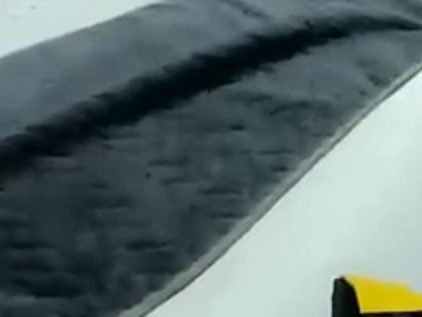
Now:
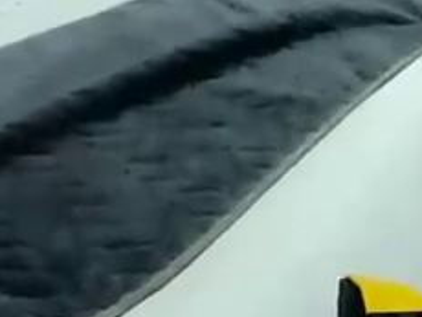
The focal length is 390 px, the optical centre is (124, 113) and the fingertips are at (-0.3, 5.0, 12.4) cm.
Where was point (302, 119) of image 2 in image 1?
[317, 124]
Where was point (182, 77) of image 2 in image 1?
[200, 82]
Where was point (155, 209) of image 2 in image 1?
[176, 212]
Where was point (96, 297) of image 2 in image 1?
[120, 297]
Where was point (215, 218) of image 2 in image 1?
[235, 221]
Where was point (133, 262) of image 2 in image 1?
[155, 263]
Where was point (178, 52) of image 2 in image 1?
[196, 57]
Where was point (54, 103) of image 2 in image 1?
[75, 106]
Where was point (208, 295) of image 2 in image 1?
[229, 296]
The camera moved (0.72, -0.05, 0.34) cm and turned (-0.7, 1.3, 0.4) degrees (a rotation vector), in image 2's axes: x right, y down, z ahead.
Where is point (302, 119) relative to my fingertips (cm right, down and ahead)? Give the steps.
Match in image 1: (317, 124)
Lens distortion: too large to triangulate
Estimated depth: about 23.1 cm
Right of the camera: about 11.4 cm
Down from the camera: about 0.4 cm
From the fingertips = (right, down, depth) - fingertips = (11.4, 0.4, 23.1) - (-0.3, 5.0, 12.4) = (11.7, -4.6, 10.7) cm
Between the fingers? no
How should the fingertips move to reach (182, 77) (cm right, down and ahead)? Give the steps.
Match in image 1: (200, 82)
Lens distortion: small
With the camera's turn undone = (200, 82) rotated by (0.7, -1.3, -0.4) degrees = (191, 77)
Parallax in x = 191 - 182 = 9 px, too small to triangulate
Estimated depth: about 28.8 cm
Right of the camera = (x - centre x) * depth / focal length = (182 - 124) * 28.8 / 390 = 4.3 cm
Down from the camera = (y - centre y) * depth / focal length = (77 - 113) * 28.8 / 390 = -2.7 cm
From the fingertips = (right, down, depth) - fingertips = (4.3, -2.7, 28.8) - (-0.3, 5.0, 12.4) = (4.6, -7.7, 16.4) cm
Between the fingers? no
